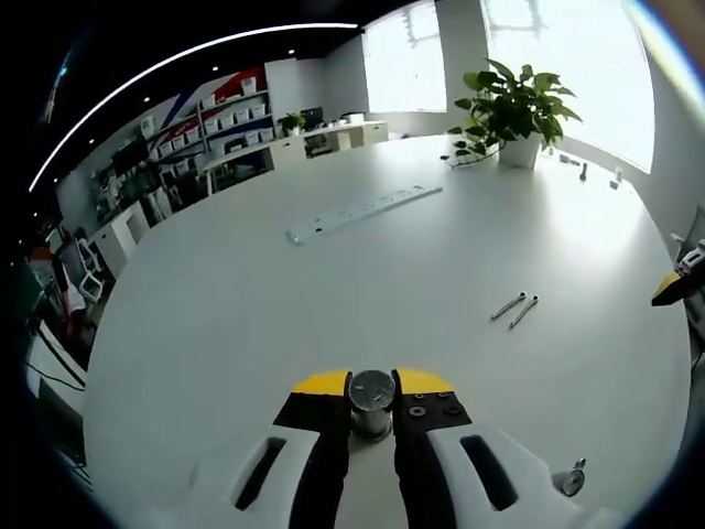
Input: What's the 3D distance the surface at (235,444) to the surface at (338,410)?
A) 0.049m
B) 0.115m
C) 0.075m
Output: B) 0.115m
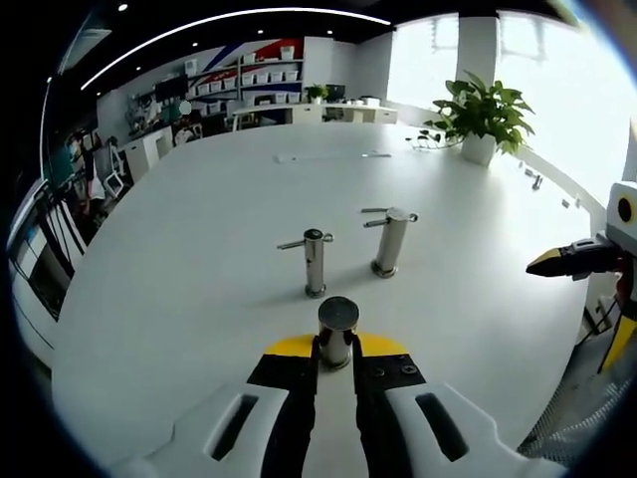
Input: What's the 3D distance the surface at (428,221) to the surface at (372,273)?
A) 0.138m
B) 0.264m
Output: A) 0.138m
